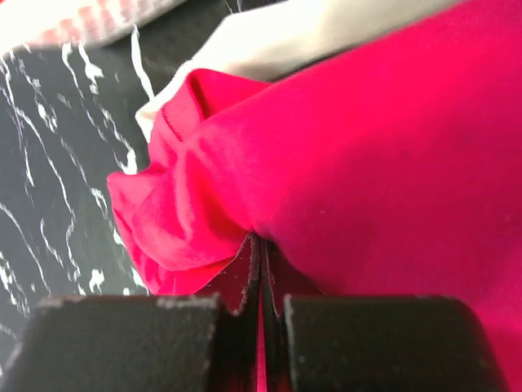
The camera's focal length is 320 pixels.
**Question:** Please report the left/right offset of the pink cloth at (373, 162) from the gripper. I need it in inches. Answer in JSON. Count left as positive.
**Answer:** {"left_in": -1.8}

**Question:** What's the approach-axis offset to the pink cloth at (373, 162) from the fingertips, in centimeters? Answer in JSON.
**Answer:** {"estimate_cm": 1.3}

